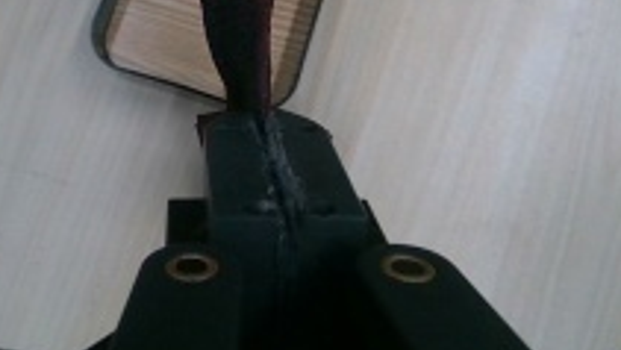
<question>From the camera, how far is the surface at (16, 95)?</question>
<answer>About 30.2 cm</answer>
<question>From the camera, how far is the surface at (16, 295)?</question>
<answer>About 29.9 cm</answer>
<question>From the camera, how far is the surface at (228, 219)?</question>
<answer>About 8.4 cm</answer>
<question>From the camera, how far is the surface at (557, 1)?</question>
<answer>About 33.4 cm</answer>
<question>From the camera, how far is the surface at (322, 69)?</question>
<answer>About 32.0 cm</answer>
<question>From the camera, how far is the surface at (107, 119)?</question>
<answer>About 30.7 cm</answer>
